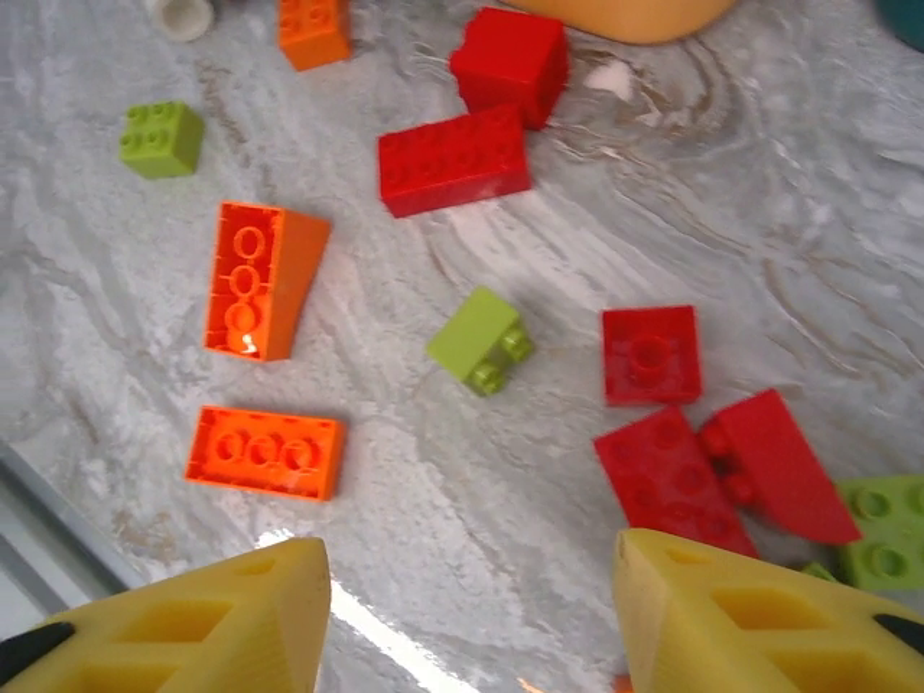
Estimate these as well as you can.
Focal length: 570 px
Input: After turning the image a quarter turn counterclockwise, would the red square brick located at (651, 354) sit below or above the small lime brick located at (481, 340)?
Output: Above
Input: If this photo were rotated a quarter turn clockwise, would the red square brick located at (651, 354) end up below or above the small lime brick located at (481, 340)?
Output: Below
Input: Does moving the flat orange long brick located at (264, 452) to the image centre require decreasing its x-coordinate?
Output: No
